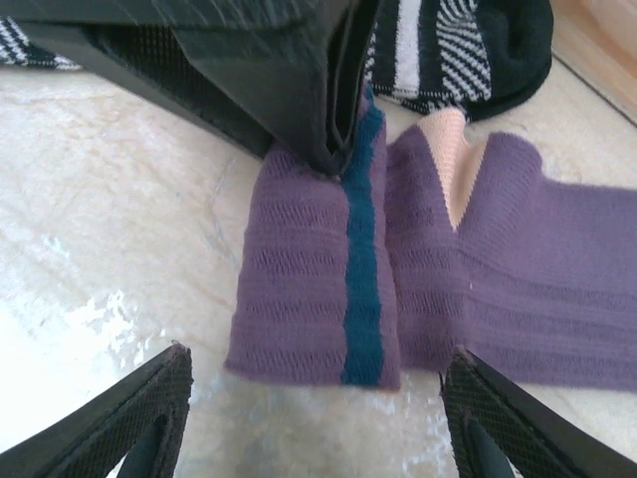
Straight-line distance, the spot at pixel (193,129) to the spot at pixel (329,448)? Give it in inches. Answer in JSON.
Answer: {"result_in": 4.8}
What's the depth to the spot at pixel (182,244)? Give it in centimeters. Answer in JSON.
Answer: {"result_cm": 13.5}
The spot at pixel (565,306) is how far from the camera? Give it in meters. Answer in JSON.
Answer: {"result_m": 0.147}
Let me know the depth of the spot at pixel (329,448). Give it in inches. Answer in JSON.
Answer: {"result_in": 4.8}
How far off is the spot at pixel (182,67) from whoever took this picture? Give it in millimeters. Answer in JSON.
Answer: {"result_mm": 73}
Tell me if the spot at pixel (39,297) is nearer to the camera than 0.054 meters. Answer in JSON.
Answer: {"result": false}
